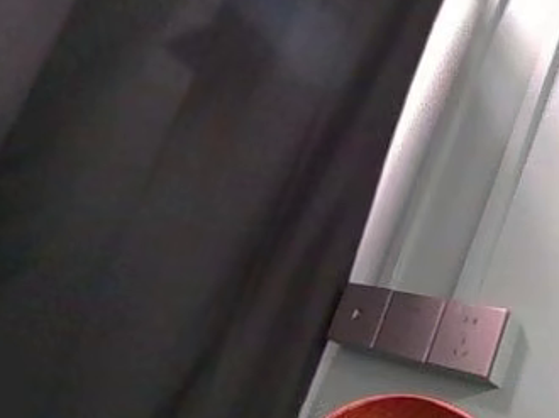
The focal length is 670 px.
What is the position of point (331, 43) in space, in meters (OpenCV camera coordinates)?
(0.078, -0.246, 0.985)

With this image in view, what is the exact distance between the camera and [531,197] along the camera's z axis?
850mm

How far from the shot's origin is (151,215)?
2.856 ft

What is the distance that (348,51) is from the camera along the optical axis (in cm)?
100.1

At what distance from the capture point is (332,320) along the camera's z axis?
3.064ft

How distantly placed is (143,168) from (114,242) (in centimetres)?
10.0

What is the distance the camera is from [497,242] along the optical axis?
85.6cm

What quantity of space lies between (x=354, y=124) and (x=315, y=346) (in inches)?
13.16

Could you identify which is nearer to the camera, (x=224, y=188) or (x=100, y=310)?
(x=100, y=310)

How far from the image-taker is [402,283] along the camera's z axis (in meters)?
0.940

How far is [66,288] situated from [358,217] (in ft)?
1.366

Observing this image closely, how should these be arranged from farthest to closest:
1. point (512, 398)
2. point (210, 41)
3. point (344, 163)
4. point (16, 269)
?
point (344, 163) > point (210, 41) > point (16, 269) > point (512, 398)

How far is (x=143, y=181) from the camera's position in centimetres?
86.3

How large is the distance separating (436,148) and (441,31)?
0.687 ft

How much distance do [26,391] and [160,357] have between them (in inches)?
6.27

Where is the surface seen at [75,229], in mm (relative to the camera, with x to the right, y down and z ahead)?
(-242, 24, 827)

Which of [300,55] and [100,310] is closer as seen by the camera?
[100,310]

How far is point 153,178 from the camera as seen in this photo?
86.8cm

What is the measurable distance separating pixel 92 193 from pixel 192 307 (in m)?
0.195

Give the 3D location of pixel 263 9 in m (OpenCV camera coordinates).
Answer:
(-0.021, -0.278, 0.935)

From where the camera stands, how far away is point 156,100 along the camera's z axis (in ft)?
2.852

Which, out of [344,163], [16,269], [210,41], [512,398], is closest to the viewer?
[512,398]

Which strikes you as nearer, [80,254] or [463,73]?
[80,254]
